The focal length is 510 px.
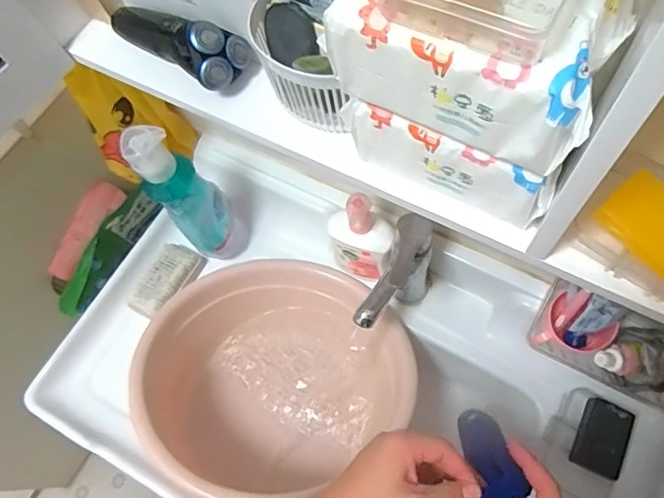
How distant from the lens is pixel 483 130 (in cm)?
30.8

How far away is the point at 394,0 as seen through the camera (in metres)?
0.271

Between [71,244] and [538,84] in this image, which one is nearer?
[538,84]

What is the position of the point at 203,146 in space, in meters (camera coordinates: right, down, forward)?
(-0.211, -0.170, 0.845)

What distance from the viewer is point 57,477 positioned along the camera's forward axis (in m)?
1.410

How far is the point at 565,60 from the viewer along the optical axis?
0.820ft

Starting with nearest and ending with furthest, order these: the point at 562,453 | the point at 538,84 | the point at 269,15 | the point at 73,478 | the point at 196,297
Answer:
1. the point at 538,84
2. the point at 269,15
3. the point at 562,453
4. the point at 196,297
5. the point at 73,478

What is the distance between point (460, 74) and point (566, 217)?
121 mm

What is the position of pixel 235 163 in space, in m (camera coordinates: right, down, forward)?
(-0.156, -0.141, 0.836)

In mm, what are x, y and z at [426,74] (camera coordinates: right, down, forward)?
(55, -102, 290)

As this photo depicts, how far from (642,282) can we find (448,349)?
41.3 cm

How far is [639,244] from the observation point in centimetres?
36.5

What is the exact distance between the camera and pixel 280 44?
1.422 ft

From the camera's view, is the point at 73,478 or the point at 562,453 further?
the point at 73,478

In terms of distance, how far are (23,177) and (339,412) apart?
71.0 cm

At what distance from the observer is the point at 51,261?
108.7 cm

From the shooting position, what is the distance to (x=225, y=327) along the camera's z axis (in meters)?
0.798

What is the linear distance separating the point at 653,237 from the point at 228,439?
1.912 ft

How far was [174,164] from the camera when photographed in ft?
2.022

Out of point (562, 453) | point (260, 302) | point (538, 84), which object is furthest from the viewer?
point (260, 302)

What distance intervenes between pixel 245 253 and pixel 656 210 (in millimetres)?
604

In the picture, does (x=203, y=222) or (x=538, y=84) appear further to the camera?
(x=203, y=222)

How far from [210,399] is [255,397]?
0.063 metres
